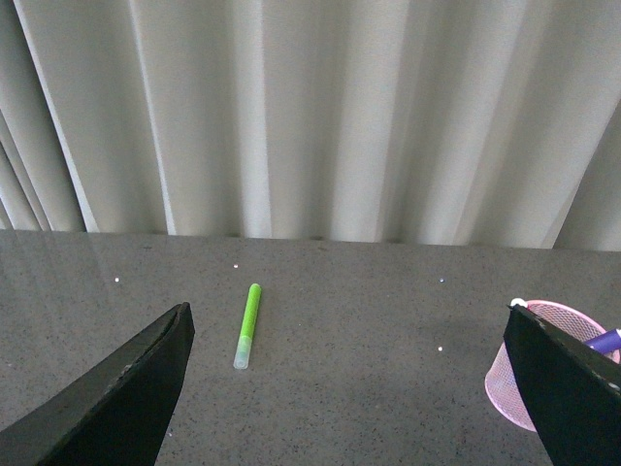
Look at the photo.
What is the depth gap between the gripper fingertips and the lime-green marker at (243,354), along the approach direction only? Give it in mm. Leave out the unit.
234
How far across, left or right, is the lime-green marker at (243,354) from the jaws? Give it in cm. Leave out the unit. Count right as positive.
-8.4
